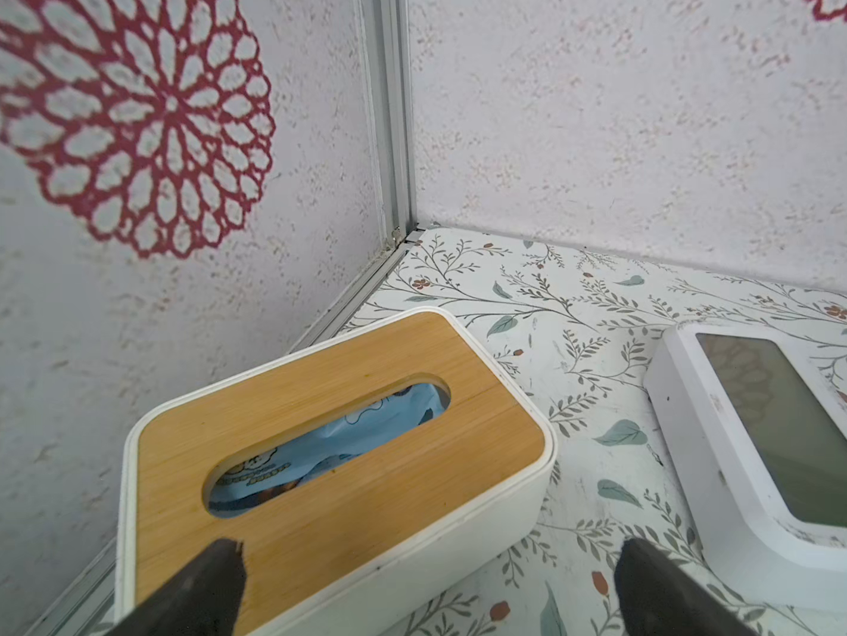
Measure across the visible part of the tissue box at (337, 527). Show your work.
Actual size ≈ 13.5 cm
Edges: (236, 375), (399, 619)
Size in pixels = √((399 − 236)² + (619 − 375)²) = 293 px
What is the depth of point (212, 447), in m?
0.184
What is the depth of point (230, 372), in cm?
33.1
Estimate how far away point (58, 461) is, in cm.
22.5
